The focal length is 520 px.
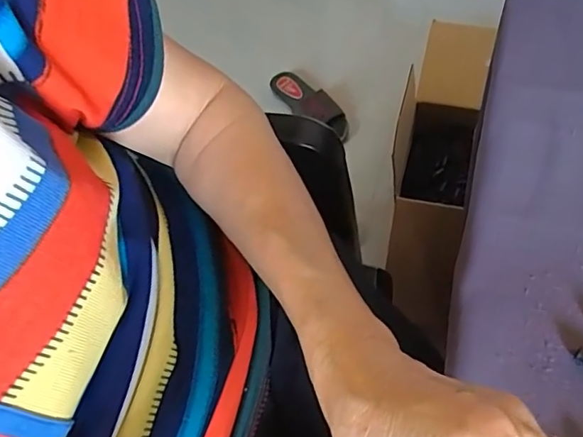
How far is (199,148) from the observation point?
1.048ft

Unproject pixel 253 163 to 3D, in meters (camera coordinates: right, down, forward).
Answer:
(-0.021, -0.033, 0.315)

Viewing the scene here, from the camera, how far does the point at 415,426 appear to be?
0.188m

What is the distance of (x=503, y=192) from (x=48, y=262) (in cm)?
27.1

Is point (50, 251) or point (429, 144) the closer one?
point (50, 251)

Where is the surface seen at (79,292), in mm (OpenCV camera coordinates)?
(-90, 32, 241)

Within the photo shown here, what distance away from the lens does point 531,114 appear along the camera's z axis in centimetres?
36.2

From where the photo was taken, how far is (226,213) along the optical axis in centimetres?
31.5

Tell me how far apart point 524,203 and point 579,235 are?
0.134 feet

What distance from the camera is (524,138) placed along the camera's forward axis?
356 mm

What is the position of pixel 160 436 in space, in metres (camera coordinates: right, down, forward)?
(-0.068, 0.116, 0.290)

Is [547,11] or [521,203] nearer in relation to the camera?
[521,203]

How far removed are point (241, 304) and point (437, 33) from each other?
76.5 cm

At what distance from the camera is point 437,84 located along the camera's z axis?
985 mm

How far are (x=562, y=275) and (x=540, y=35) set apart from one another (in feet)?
0.791

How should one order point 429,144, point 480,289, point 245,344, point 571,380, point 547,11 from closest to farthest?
point 571,380
point 480,289
point 245,344
point 547,11
point 429,144

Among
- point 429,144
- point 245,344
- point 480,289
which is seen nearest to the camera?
point 480,289

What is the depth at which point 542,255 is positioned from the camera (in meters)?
0.312

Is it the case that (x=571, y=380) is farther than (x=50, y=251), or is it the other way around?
(x=571, y=380)

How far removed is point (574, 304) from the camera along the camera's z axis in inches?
11.49

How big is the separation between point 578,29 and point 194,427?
1.454ft

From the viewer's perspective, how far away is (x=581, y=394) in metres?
0.268

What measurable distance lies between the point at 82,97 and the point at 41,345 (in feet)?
0.364
